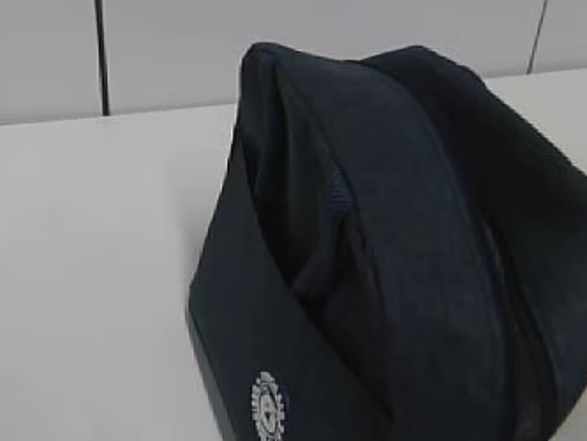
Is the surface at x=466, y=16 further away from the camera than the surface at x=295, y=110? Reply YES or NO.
YES
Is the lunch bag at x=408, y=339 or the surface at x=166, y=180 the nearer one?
lunch bag at x=408, y=339
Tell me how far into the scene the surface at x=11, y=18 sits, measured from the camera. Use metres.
0.525
